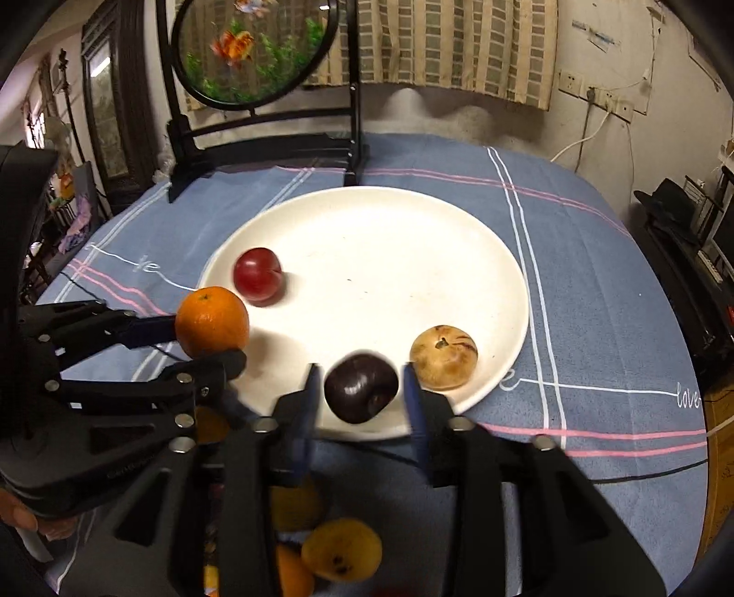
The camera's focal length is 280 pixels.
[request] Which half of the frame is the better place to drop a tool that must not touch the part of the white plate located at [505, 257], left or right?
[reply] Left
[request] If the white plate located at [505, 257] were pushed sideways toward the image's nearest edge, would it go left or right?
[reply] Right
